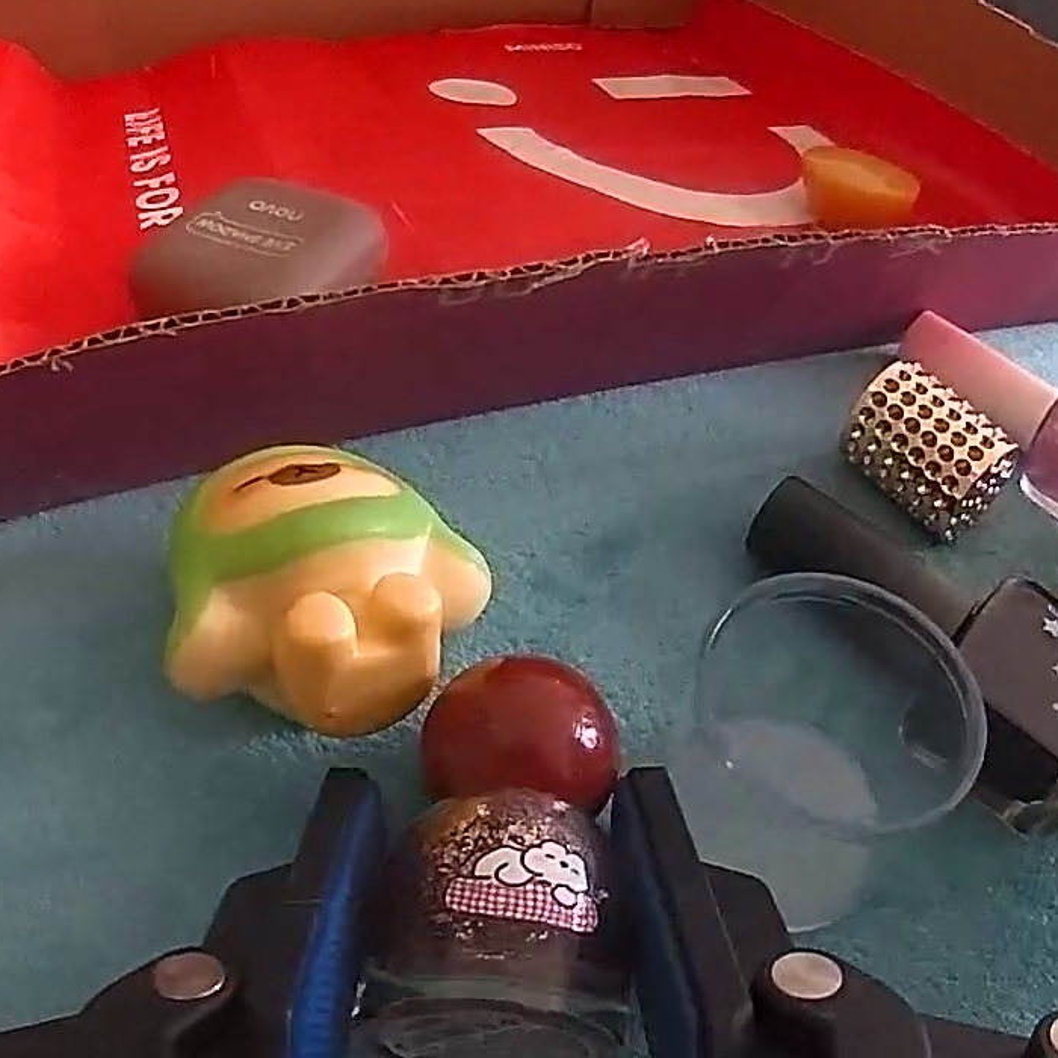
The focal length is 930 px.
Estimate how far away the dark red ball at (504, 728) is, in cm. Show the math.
True span ~ 2.5 cm
Edge pixels: (424, 721), (617, 738)
Span in the image = sqrt((617 - 424)**2 + (738 - 721)**2) = 194 px
Depth = focal length * true span / span in the image = 930 * 2.5 / 194 = 12.0 cm
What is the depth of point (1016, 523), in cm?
18.0
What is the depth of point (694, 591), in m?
0.16
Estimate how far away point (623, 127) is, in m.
0.30
